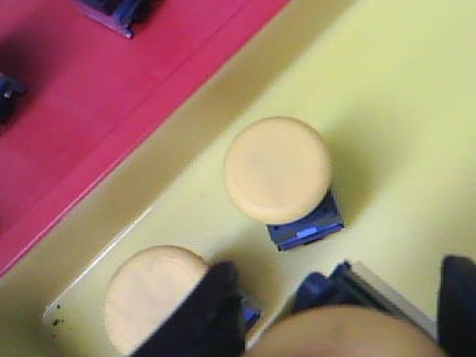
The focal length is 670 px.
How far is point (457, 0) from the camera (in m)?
0.330
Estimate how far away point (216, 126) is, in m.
0.313
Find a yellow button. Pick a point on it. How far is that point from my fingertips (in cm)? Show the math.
Where the fingertips would meet: pixel (354, 313), depth ≈ 11.7 cm
Yellow button: pixel (276, 166), depth ≈ 23.2 cm
Forward = object depth - fingertip depth = 23.2 - 11.7 = 11.5 cm
Right of the fingertips ≈ -2.4 cm
Down from the fingertips ≈ -1.9 cm
Total distance = √(forward² + right² + down²) = √(11.5² + (-2.4)² + (-1.9)²) = 11.9 cm
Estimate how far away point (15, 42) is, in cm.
34.1
